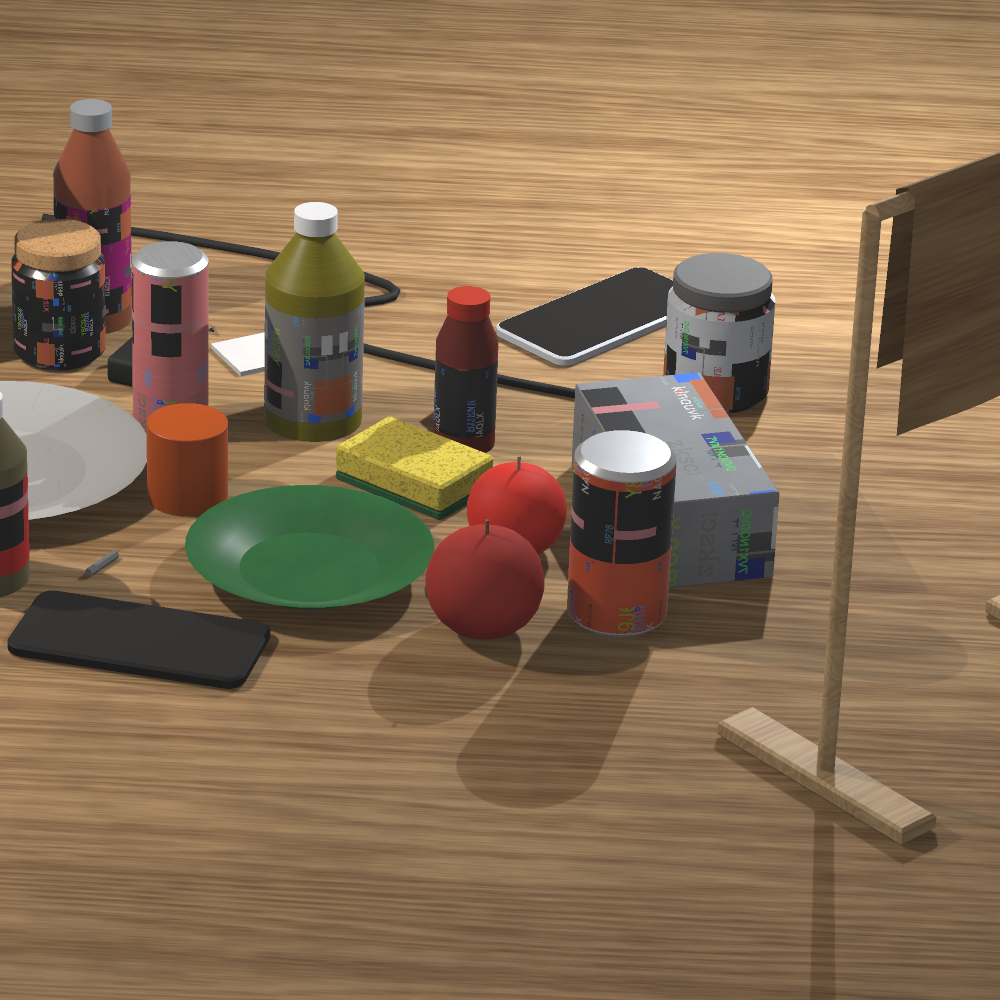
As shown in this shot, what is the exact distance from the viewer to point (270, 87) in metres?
3.52

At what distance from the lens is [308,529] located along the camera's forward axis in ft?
9.36

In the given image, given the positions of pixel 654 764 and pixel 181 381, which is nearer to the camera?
pixel 654 764

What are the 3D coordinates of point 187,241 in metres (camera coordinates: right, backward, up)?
(-0.240, -3.246, 0.199)

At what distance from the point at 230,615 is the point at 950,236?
577mm

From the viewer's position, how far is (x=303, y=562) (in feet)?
9.24

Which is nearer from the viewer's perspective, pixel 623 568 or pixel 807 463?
pixel 623 568

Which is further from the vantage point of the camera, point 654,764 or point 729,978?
point 654,764

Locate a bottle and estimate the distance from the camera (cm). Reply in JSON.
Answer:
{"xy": [466, 371], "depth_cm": 293.0}

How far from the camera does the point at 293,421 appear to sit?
296.9 cm

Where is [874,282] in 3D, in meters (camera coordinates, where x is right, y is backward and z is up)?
(0.216, -2.437, 0.126)

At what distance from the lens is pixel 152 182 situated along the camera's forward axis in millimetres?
3348

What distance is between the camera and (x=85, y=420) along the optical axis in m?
2.96

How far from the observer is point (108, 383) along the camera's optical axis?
3042 millimetres

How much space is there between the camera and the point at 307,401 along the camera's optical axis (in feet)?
9.71

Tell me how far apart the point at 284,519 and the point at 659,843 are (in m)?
0.44

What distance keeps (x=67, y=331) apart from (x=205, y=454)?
0.23 meters

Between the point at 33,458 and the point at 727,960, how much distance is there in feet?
2.41

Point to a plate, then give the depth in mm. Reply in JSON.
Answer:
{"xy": [309, 546], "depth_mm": 2835}
